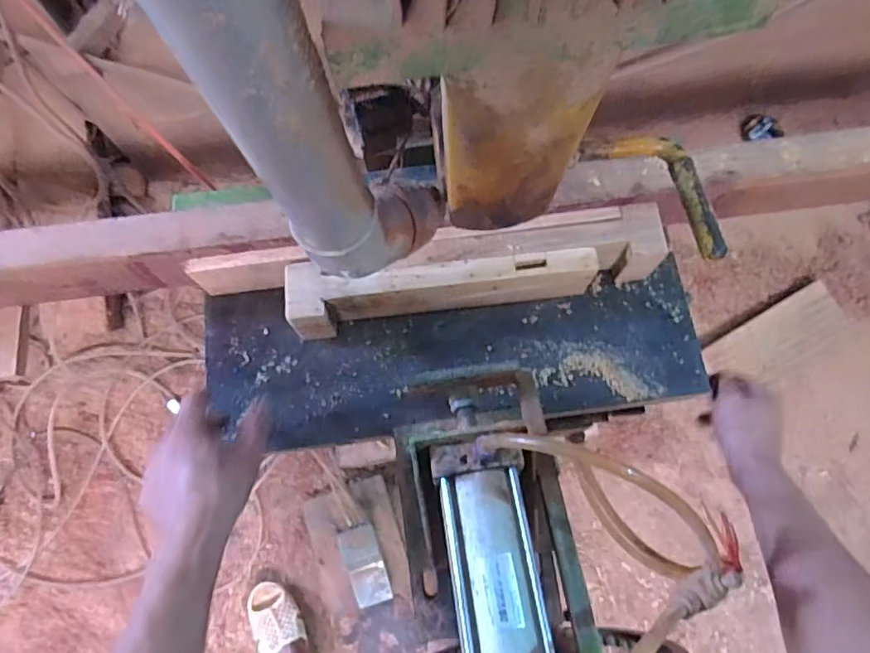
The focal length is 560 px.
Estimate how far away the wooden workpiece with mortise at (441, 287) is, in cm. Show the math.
Opposite edges: (285, 302), (589, 285)
Actual size: about 31.3 cm
Size in the image = sqrt((589 - 285)^2 + (302 - 285)^2) = 304 px
Distance from the camera = focal length * actual size / size in the image = 560 * 31.3 / 304 = 57.7 cm
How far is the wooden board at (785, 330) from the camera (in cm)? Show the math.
Opposite edges: (708, 371), (833, 296)
Actual size: about 33.1 cm
Size in the image = sqrt((833 - 708)^2 + (371 - 296)^2) = 146 px
Distance from the camera = focal length * actual size / size in the image = 560 * 33.1 / 146 = 127.0 cm
